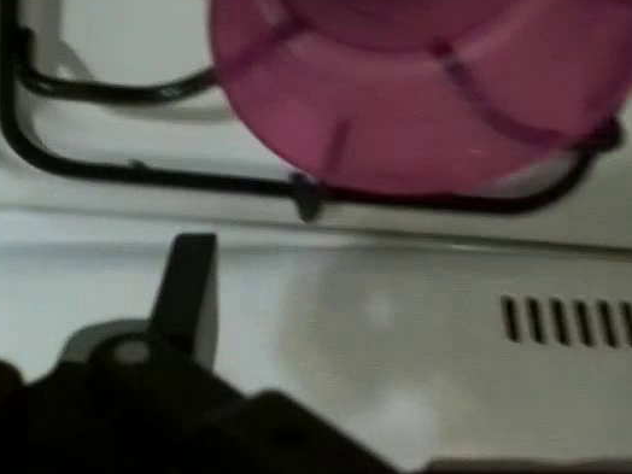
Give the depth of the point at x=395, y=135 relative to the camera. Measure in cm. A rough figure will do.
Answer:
About 26 centimetres from the camera.
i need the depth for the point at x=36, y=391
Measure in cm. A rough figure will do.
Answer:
Estimated at 11 centimetres.
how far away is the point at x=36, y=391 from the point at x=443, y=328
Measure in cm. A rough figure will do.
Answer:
Estimated: 26 centimetres.
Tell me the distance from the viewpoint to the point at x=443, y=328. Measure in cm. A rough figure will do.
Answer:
I'd say 36 centimetres.
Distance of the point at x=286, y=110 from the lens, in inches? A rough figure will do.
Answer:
The point at x=286, y=110 sits about 9 inches away.
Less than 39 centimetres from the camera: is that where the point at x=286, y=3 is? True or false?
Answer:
true
